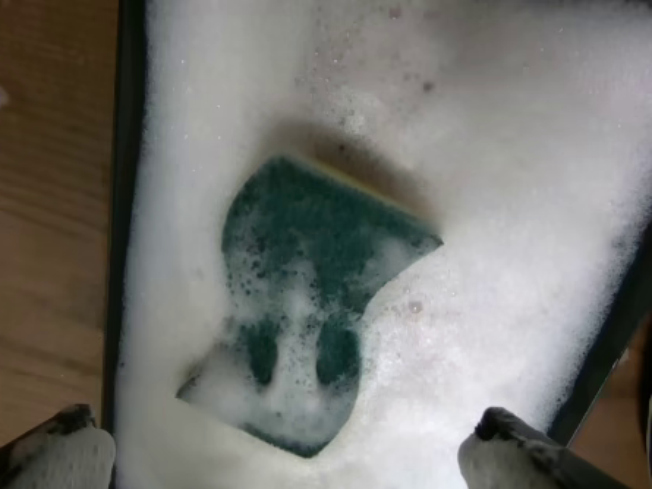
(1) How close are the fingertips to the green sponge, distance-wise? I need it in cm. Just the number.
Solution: 9.5
